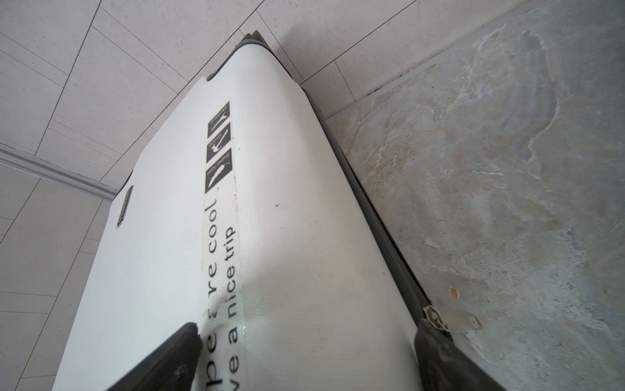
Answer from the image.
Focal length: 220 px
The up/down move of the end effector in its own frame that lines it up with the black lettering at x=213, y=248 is 0.019 meters up.
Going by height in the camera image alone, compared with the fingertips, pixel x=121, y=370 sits lower.
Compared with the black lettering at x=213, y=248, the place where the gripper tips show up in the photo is lower.
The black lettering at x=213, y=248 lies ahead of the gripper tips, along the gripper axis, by 0.034 meters.
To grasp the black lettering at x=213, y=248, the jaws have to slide left.
